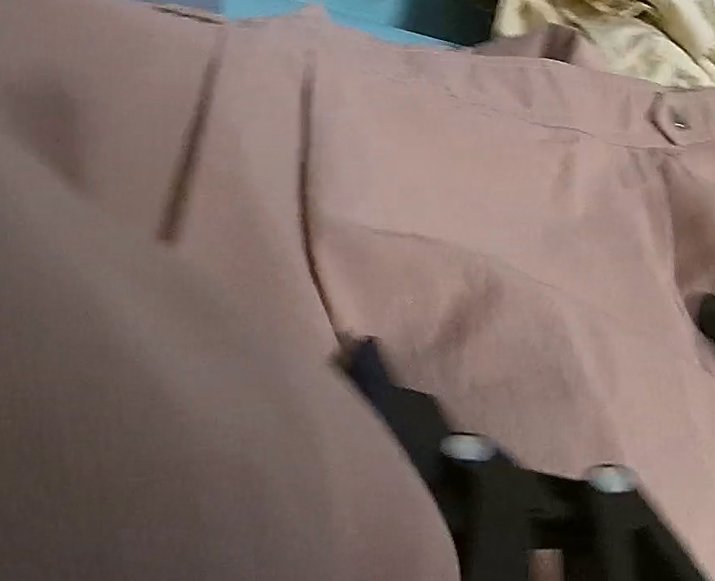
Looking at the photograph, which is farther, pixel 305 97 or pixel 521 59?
pixel 521 59

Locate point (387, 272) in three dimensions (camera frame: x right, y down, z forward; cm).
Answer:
(0.8, -0.4, 12.6)

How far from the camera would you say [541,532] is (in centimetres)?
8.1

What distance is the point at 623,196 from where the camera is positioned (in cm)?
20.7

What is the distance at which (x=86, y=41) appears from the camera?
10.3cm

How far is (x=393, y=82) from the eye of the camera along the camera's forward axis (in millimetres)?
159

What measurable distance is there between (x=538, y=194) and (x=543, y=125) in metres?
0.040

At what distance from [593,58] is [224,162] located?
21.1 cm

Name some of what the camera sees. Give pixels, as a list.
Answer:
- large dusty-pink garment [25,286]

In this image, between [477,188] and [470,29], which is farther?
[470,29]

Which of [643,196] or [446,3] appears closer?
[643,196]

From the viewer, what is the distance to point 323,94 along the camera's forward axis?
138 mm

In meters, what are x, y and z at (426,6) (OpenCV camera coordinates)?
(0.054, -0.185, 0.300)

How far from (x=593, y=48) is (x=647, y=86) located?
41mm

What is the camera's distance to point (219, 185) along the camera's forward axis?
0.368ft

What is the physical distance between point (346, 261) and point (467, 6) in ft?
0.888

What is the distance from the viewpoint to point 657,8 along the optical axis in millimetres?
238

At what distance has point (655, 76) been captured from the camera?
23.7 centimetres
